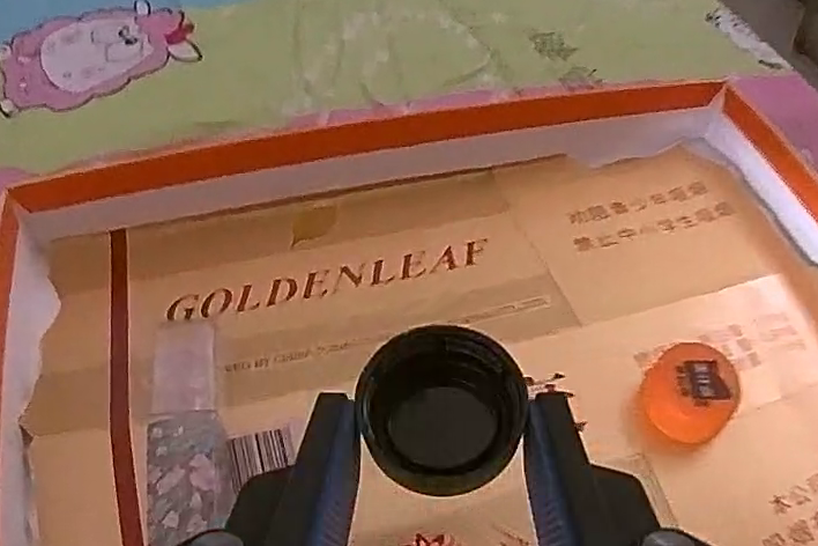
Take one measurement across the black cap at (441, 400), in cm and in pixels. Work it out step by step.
True size ≈ 3.1 cm
Edge pixels: (441, 325), (441, 496)
Size in the image = 496 - 325 = 171 px
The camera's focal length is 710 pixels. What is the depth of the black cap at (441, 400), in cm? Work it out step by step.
Distance = focal length * true size / size in the image = 710 * 3.1 / 171 = 12.9 cm
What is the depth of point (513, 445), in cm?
12.0
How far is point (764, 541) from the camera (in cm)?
18.1
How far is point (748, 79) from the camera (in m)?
0.363
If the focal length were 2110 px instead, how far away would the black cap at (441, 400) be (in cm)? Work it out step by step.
Distance = focal length * true size / size in the image = 2110 * 3.1 / 171 = 38.3 cm
